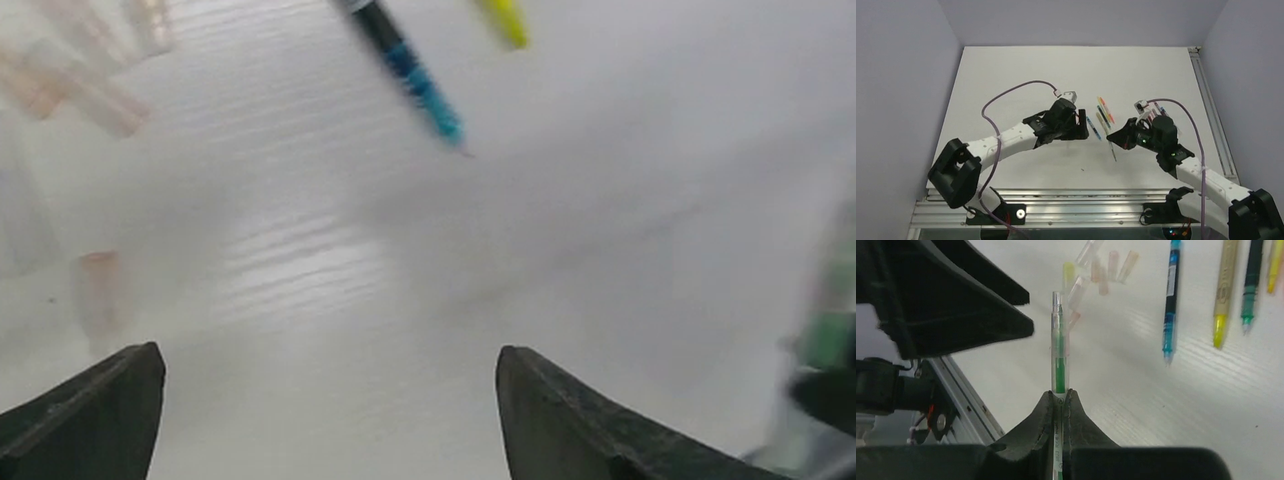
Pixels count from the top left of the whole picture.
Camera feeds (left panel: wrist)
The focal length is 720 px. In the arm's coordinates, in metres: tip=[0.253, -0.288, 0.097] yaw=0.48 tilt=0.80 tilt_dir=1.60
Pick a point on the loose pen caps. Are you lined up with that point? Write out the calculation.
Loose pen caps: pixel (8, 69)
Where the gripper would land, going straight down: (228, 286)
Error right in the image: about -0.058 m
Error up in the image: about 0.064 m
Image right, in the arm's axes = (cos(yaw), sin(yaw)) = (cos(0.48), sin(0.48)) = (0.887, 0.462)
Image up, in the arm's axes = (-sin(yaw), cos(yaw)) = (-0.462, 0.887)
Move = error right * image right + error up * image up = -0.058 * (0.887, 0.462) + 0.064 * (-0.462, 0.887) = (-0.081, 0.030) m
Goal = tip + move = (0.253, -0.288) + (-0.081, 0.030) = (0.172, -0.258) m
Length of the move = sqrt((-0.081)^2 + 0.030^2) = 0.086 m
Lined up (within 0.02 m)? 0.086 >= 0.02, so no
